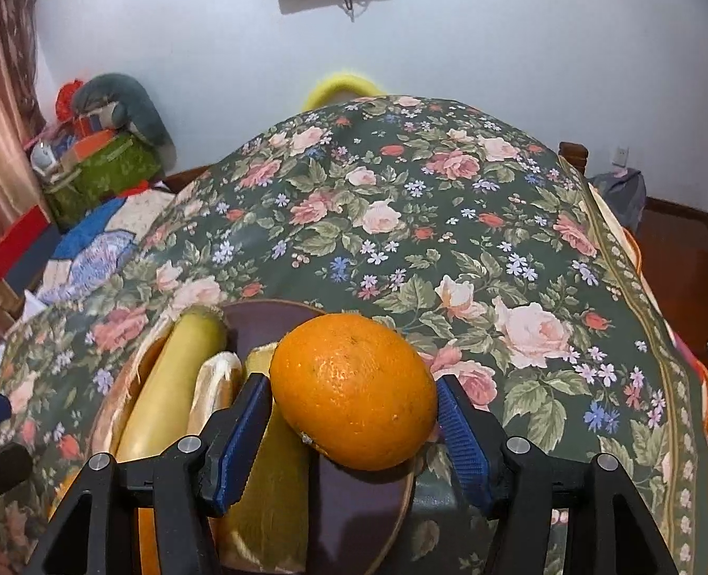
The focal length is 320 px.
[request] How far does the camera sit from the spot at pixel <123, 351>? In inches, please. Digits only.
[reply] 8.1
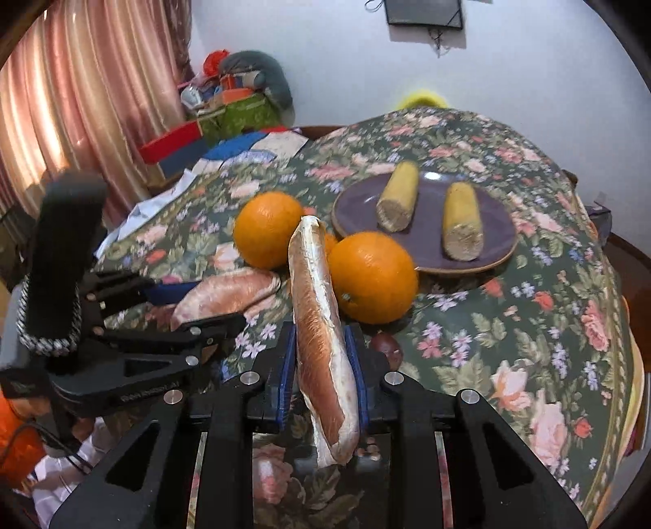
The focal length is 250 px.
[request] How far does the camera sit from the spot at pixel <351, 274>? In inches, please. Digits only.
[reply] 5.8
